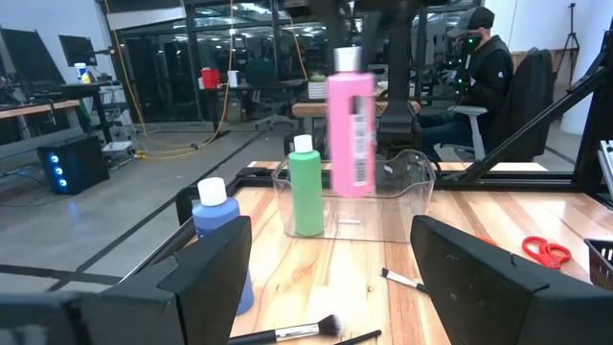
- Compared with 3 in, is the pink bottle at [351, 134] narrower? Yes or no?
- Yes
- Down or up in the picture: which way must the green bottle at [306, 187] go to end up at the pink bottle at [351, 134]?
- Up
